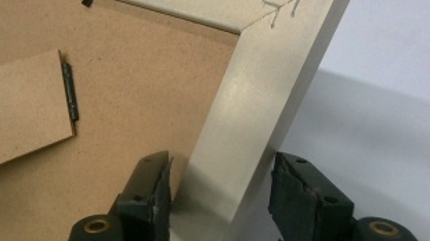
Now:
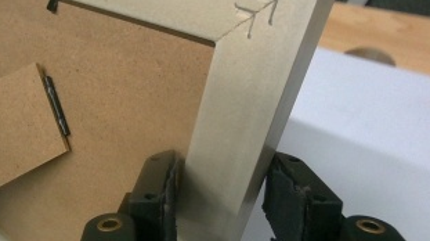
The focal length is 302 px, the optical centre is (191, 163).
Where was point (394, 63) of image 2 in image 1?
out of view
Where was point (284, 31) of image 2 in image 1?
moved
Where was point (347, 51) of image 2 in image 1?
out of view
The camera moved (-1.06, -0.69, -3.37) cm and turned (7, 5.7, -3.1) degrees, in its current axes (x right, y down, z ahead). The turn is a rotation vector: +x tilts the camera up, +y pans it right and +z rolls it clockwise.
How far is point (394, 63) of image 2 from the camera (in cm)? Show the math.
Match in image 1: out of view, so can't triangulate
Estimated depth ≈ 27.7 cm
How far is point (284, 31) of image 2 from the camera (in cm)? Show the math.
Match in image 1: it moved, so can't triangulate
Estimated depth ≈ 7.6 cm
